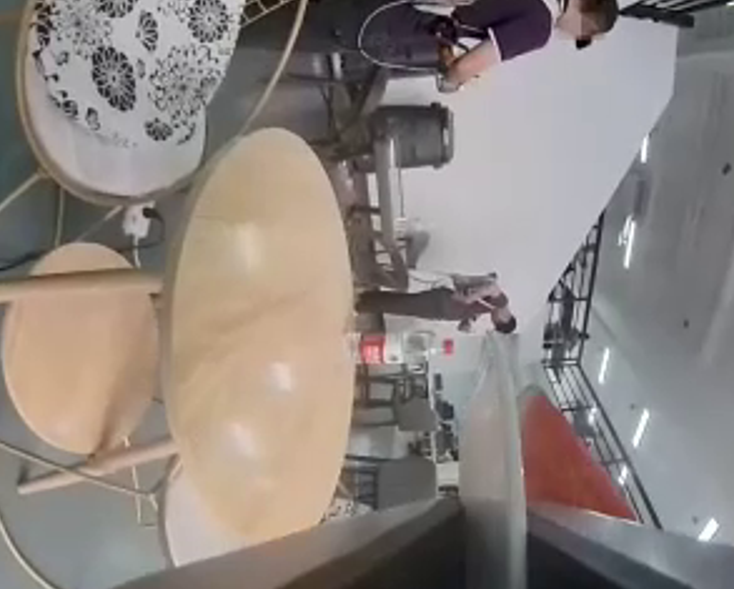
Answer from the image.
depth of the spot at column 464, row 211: 371 cm.
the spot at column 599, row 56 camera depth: 288 cm.
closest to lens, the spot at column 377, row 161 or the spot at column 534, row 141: The spot at column 377, row 161.
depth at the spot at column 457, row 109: 326 cm.
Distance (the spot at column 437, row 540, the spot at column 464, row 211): 385 cm.
